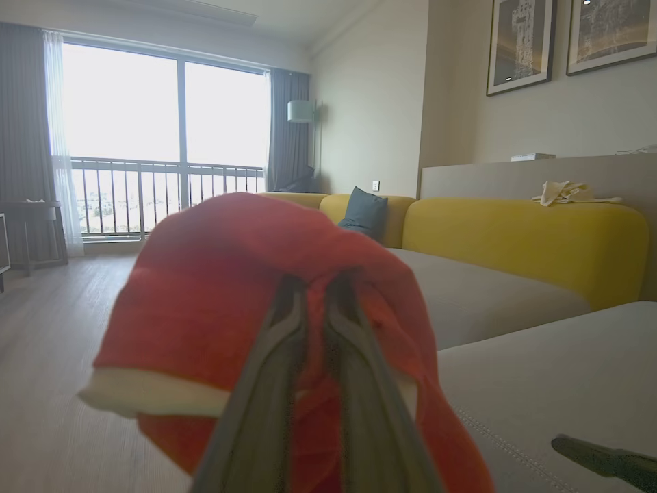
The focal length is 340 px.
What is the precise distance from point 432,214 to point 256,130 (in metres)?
2.592

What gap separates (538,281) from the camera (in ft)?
4.157

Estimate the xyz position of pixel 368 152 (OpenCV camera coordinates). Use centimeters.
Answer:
(34.5, -82.3, 293.2)

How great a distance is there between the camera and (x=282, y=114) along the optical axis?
3747 mm

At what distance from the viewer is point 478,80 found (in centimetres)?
224.3

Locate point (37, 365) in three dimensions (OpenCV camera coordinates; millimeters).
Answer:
(-1112, 455, 1248)

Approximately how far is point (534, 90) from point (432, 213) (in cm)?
95.4

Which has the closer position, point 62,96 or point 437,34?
point 437,34

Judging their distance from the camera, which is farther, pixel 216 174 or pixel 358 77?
pixel 216 174

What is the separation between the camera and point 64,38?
9.070 feet

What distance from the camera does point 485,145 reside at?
224.1 cm

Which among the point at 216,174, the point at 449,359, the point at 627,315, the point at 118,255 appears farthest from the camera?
the point at 216,174

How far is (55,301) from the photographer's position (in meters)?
1.918

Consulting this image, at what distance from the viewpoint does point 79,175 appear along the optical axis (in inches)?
120.04

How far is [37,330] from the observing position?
153.6 centimetres

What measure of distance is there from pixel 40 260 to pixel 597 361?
11.245ft

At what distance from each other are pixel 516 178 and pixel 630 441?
5.062 ft

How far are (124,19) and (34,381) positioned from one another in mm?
3147

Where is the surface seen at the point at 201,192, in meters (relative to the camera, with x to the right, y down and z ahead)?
(-1.350, -0.571, 3.550)

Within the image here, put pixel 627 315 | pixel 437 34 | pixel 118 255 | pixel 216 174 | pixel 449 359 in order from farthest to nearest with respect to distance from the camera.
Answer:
pixel 216 174, pixel 118 255, pixel 437 34, pixel 627 315, pixel 449 359

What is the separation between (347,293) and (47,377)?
1.547 meters

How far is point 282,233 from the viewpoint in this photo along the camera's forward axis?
10.0cm
